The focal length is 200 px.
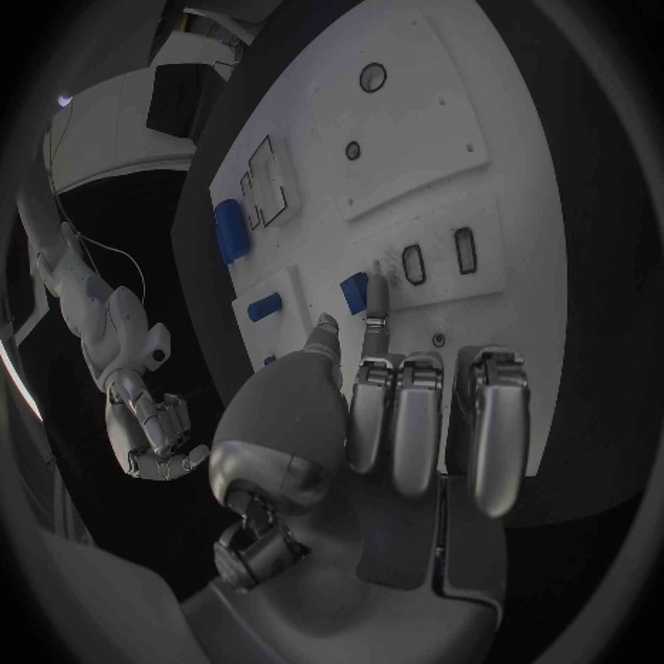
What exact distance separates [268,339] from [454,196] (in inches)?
9.15

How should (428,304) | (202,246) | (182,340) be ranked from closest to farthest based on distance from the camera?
(428,304)
(202,246)
(182,340)

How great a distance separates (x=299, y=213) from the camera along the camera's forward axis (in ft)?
0.579

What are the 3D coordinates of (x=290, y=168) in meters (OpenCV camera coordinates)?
(-0.041, -0.127, 0.162)

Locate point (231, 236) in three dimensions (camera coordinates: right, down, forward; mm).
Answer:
(-124, -93, 209)

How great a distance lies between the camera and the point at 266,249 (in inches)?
8.54

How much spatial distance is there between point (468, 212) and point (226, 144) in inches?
12.53

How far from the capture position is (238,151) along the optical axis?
0.650 feet

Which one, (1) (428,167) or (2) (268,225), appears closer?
(1) (428,167)

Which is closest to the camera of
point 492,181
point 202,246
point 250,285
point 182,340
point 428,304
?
point 492,181

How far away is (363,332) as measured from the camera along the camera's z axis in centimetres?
17.5

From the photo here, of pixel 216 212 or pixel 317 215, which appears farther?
pixel 216 212

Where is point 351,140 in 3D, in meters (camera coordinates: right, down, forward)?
(0.014, -0.117, 0.119)

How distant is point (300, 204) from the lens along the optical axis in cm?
16.8

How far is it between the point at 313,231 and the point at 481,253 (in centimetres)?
14.0

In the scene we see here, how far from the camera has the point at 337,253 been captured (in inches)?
6.54

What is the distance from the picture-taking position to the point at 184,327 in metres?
0.780

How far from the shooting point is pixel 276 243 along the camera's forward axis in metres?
0.205

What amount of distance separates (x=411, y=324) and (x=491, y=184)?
10.3 centimetres

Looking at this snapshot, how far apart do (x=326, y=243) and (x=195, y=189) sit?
35.3 centimetres

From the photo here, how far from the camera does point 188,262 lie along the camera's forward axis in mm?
411

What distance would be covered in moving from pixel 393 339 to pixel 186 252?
0.517 meters

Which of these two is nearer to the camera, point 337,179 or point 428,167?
point 428,167
